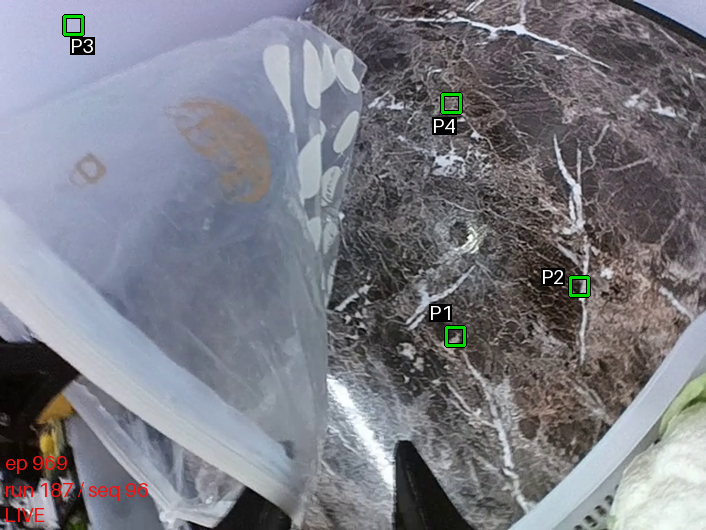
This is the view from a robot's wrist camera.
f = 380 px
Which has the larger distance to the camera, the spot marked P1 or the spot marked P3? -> spot marked P3
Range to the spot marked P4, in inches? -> 12.5
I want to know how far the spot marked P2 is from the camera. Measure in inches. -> 8.8
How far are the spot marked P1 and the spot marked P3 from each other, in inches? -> 25.0
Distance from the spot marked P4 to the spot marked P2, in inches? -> 7.8
